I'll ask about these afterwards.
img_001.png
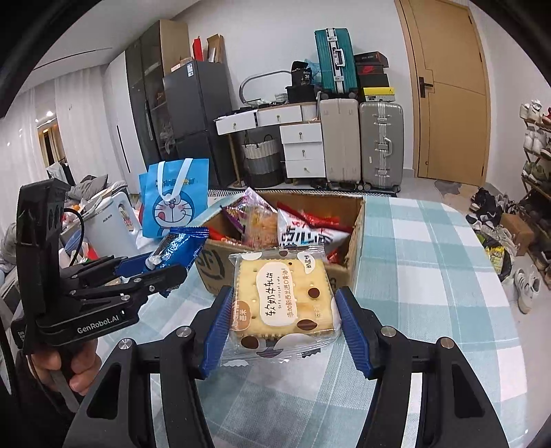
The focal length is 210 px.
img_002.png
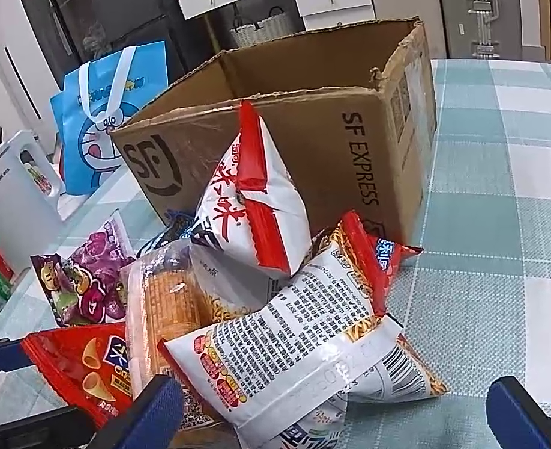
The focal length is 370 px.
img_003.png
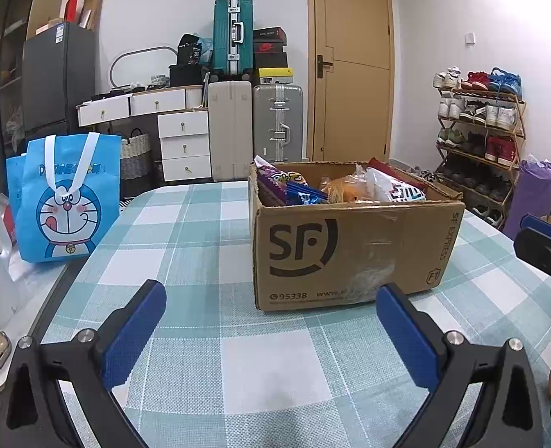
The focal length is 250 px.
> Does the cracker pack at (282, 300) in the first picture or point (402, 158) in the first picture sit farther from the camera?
point (402, 158) in the first picture
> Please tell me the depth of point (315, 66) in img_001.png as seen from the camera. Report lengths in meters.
approx. 1.39 m
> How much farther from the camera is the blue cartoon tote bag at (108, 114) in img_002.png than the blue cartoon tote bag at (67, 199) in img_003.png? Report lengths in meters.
0.23 m
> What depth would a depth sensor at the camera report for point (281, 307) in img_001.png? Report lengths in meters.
approx. 0.11 m
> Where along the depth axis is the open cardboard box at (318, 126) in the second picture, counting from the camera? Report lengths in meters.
approx. 0.17 m
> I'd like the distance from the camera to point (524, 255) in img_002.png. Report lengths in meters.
approx. 0.17 m
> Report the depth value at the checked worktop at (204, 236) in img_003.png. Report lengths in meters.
approx. 0.35 m
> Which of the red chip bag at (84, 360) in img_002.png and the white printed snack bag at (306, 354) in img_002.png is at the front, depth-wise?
the white printed snack bag
